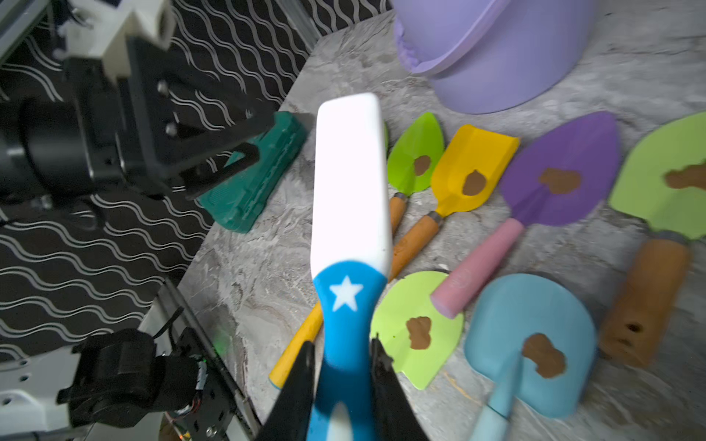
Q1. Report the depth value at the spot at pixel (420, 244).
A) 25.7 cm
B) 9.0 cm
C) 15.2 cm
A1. A

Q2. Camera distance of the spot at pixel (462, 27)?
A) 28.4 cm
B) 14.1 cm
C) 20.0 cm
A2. C

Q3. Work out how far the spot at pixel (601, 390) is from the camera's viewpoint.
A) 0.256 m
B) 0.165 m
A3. B

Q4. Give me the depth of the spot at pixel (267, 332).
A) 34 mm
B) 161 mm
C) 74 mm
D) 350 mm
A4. D

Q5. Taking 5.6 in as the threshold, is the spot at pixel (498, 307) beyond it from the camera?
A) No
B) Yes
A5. B

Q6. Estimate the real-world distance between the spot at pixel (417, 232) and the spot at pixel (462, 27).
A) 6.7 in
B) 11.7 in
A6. A

